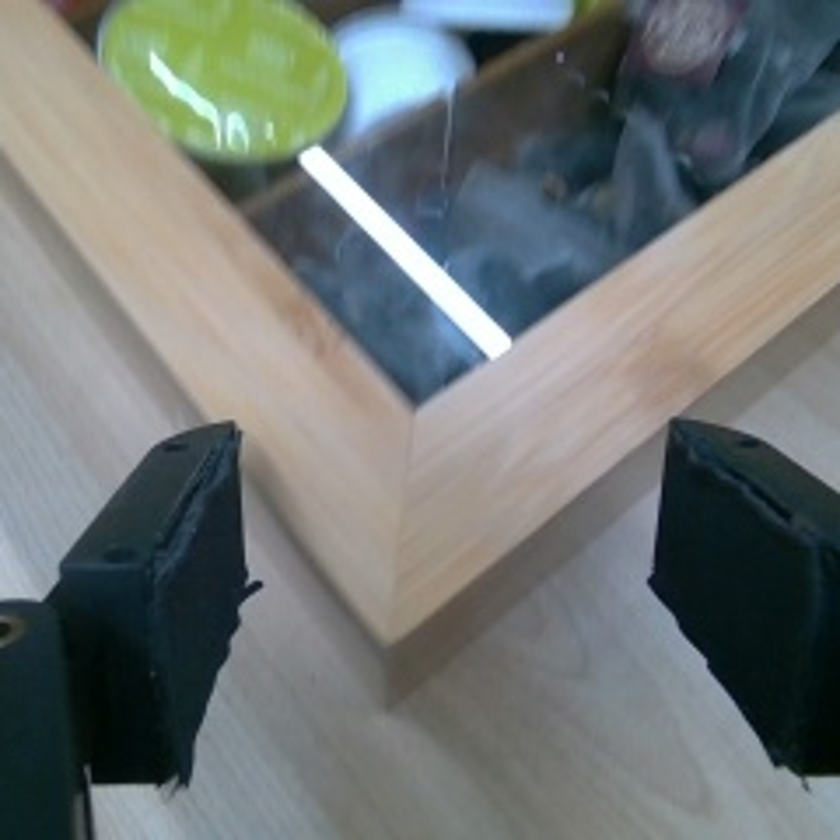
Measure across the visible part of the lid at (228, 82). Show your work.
Physical size ≈ 4.8 cm
Opposite edges: (120, 82), (344, 82)
Apparent size = 344 - 120 = 224 px
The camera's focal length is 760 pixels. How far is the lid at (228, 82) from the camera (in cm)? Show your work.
Depth = focal length × physical size / apparent size = 760 × 4.8 / 224 = 16.3 cm
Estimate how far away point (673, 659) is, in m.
0.177
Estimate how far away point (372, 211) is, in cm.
15.4
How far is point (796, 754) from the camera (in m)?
0.073
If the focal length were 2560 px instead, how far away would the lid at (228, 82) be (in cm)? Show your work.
Depth = focal length × physical size / apparent size = 2560 × 4.8 / 224 = 54.9 cm
